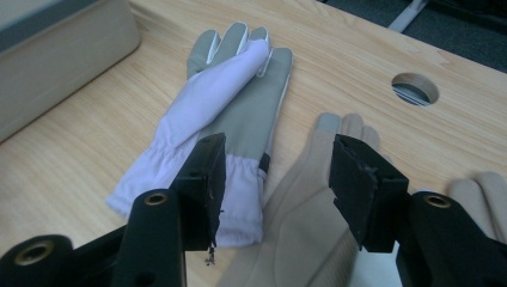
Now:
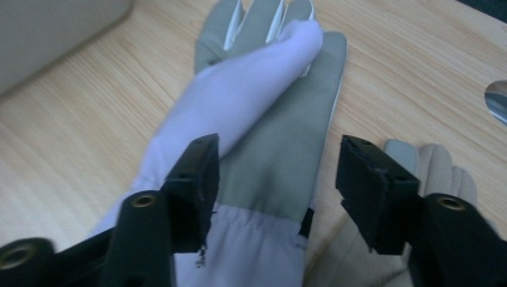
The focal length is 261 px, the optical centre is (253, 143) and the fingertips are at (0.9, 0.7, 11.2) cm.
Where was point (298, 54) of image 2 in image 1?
[252, 59]
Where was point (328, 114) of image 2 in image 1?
[278, 99]
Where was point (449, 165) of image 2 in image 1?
[360, 125]
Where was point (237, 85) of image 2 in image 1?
[214, 81]
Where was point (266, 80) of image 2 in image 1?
[232, 76]
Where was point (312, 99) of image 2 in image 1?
[266, 90]
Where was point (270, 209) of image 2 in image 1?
[239, 153]
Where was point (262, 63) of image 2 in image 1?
[230, 66]
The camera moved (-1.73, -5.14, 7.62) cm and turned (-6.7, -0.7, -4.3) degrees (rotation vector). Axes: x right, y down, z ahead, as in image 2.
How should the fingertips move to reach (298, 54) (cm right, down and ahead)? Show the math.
Same point in image 1: (252, 59)
Lens distortion: small
Without the rotation = (252, 59) rotated by (6.7, 0.7, 4.3) degrees = (263, 24)
Shift in x = 263 − 298 = -35 px
Pixels from centre = 263 − 253 = 10 px
Depth = (focal length × move right − pixels from centre × move ahead) / shift = (261 × (-1.73) − 10 × 7.62) / (-35) = (-451.53 − 76.2) / (-35) = -527.73 / (-35) = 15.1 cm
Right of the camera = (x − centre x) × depth / focal length = (298 − 253) × 15.1 / 261 = 2.6 cm
Down from the camera = (y − centre y) × depth / focal length = (54 − 143) × 15.1 / 261 = -5.1 cm
From the fingertips = (right, down, depth) − fingertips = (2.6, -5.1, 15.1) − (0.9, 0.7, 11.2) = (1.7, -5.8, 3.9) cm
If I closed now, would that point be between the fingertips? no
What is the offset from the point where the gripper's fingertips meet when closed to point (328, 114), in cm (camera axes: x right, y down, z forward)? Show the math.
Same point in image 1: (278, 99)
Lens distortion: small
Without the rotation = (278, 99) rotated by (6.7, 0.7, 4.3) degrees = (286, 69)
Shift in y = 69 − 114 = -45 px
Pixels from centre = 69 − 143 = -74 px
Depth = (focal length × move down − pixels from centre × move ahead) / shift = (261 × (-5.14) − (-74) × 7.62) / (-45) = (-1341.54 − (-563.88)) / (-45) = -777.66 / (-45) = 17.3 cm
Right of the camera = (x − centre x) × depth / focal length = (328 − 253) × 17.3 / 261 = 5.0 cm
Down from the camera = (y − centre y) × depth / focal length = (114 − 143) × 17.3 / 261 = -1.9 cm
From the fingertips = (right, down, depth) − fingertips = (5.0, -1.9, 17.3) − (0.9, 0.7, 11.2) = (4.1, -2.6, 6.1) cm
If I closed now, would that point be between the fingertips? no
